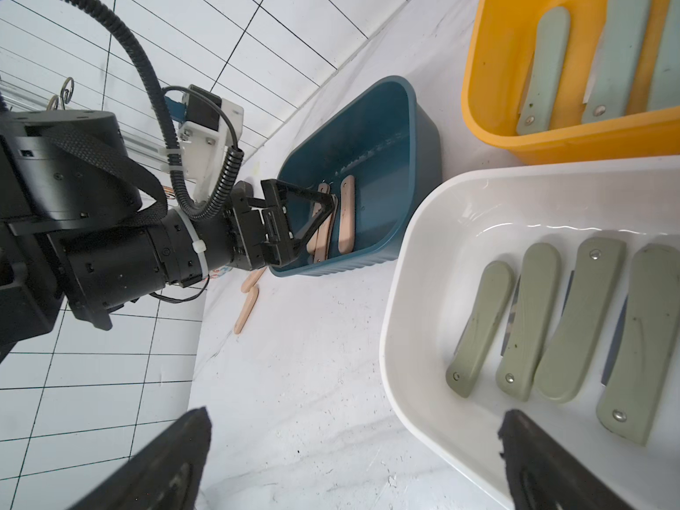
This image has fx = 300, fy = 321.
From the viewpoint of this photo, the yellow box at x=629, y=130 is 135 mm away.
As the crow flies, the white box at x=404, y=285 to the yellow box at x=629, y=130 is 148 mm.
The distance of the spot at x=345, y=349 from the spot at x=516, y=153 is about 253 mm.
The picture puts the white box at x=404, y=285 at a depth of 224 mm.
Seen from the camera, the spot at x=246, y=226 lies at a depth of 250 mm.
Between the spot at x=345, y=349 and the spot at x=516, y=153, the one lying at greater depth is the spot at x=345, y=349.
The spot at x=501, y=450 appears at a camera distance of 177 mm.
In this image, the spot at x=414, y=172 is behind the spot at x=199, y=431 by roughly 138 mm.
